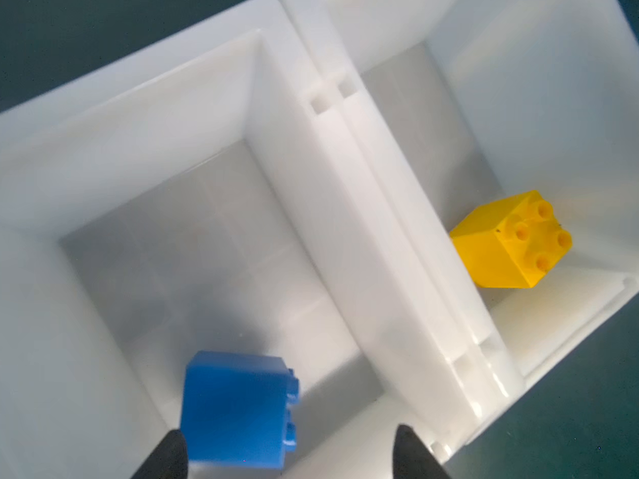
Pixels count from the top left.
If the goal is to get the yellow lego located at x=510, y=241 nearer the photo's vertical midline, should I tap its right or left side?
Answer: right
From the camera's view, to catch the blue lego located at x=241, y=389 before it topples sideways into the yellow lego located at x=510, y=241, put the support on its right or left side?
Answer: right
